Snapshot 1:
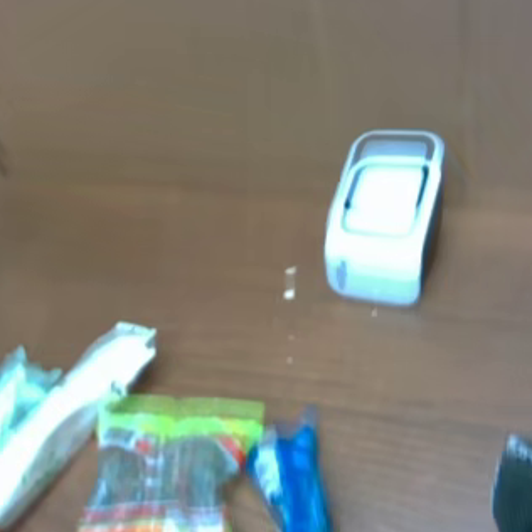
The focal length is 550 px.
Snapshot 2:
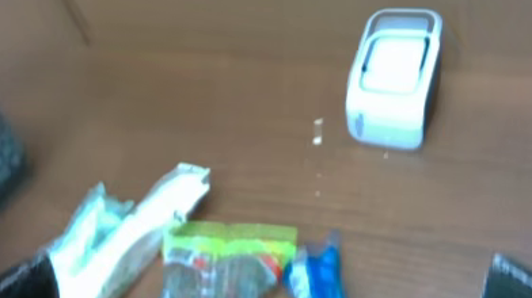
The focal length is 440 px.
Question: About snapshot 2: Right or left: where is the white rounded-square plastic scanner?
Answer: right

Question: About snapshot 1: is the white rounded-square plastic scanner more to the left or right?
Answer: right

